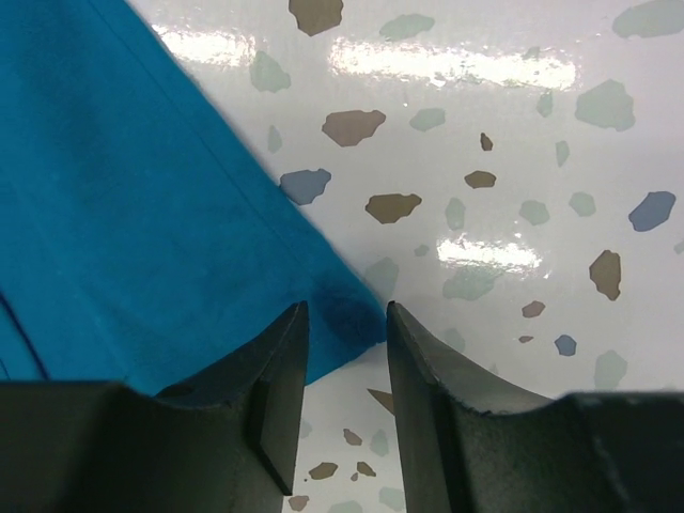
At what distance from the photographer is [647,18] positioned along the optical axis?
12.7cm

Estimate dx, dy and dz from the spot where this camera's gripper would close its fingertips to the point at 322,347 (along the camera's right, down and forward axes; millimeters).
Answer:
(-10, 16, 18)

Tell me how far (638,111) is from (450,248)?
0.074m

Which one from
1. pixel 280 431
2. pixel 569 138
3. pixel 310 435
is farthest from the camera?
pixel 310 435

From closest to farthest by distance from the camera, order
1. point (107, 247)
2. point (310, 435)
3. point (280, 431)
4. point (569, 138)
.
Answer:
1. point (280, 431)
2. point (569, 138)
3. point (107, 247)
4. point (310, 435)

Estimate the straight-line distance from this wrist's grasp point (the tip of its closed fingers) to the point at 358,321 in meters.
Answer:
0.015

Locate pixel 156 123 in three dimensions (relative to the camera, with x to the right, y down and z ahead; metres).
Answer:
(-0.068, -0.049, 0.146)

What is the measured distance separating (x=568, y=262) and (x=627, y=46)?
71mm

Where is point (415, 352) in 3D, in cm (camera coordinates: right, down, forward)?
(1.5, 2.1, 9.9)

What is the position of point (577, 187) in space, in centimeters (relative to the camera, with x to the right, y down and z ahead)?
(7.8, -2.6, 14.3)

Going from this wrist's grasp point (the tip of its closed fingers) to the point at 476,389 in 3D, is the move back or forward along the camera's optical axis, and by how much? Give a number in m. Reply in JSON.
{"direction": "back", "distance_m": 0.073}

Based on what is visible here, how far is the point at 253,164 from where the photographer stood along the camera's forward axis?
148 mm

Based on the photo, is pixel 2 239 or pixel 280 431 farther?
pixel 2 239

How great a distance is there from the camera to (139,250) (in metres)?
0.160

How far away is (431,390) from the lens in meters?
0.077

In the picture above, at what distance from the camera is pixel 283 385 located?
0.095 metres

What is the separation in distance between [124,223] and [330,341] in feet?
0.296

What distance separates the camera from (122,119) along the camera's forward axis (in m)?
0.146

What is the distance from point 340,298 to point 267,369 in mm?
75

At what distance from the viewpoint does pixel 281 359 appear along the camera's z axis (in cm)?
9.4

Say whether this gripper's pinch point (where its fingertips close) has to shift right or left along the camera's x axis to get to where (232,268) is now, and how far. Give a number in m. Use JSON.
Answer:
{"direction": "left", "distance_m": 0.044}

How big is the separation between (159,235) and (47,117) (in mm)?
55

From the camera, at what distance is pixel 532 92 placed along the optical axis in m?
0.135

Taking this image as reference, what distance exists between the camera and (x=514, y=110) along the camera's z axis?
0.137m

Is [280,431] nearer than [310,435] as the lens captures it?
Yes

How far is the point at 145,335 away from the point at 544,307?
15.7cm

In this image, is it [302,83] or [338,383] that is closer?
[302,83]
